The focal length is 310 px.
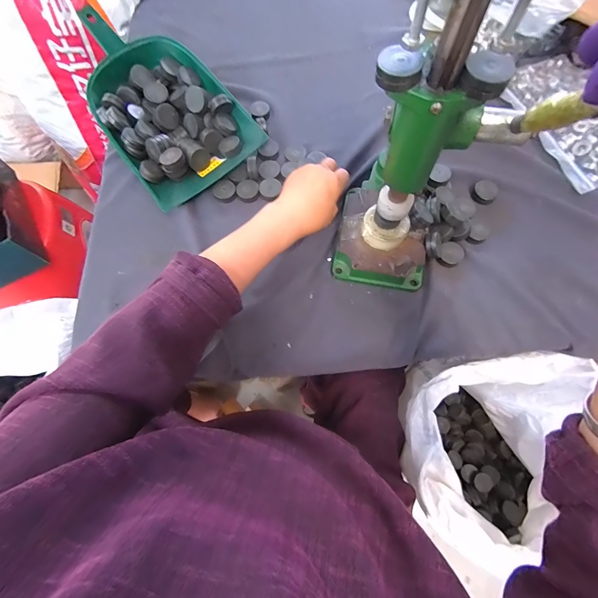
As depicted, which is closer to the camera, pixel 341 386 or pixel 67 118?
pixel 341 386

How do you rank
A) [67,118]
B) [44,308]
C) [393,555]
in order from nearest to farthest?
[393,555]
[44,308]
[67,118]

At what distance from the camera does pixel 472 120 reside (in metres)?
0.258

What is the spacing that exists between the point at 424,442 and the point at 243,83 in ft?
2.016

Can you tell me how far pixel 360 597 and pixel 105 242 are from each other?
50.8 cm

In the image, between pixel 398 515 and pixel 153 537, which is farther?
pixel 398 515

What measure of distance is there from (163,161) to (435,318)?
0.424 metres

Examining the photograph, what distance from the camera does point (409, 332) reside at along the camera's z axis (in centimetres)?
38.8

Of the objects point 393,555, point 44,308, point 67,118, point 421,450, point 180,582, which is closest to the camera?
point 180,582

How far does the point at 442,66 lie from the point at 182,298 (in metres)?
0.278

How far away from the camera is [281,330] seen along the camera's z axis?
1.289ft

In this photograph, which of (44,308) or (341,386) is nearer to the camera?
(341,386)

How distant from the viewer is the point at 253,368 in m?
0.384

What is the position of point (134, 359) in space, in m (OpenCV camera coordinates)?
(-0.138, 0.051, 0.263)

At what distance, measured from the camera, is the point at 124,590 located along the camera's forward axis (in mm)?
155

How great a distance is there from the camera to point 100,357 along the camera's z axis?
0.824 ft

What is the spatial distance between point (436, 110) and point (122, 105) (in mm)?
449

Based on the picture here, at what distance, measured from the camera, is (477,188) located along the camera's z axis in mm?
452

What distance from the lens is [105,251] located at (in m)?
0.473

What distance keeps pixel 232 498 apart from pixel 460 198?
457 mm

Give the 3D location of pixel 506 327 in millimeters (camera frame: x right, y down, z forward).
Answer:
(249, 34, 375)

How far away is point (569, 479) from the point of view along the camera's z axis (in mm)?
183

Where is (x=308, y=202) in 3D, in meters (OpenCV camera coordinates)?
(0.011, -0.113, 0.367)
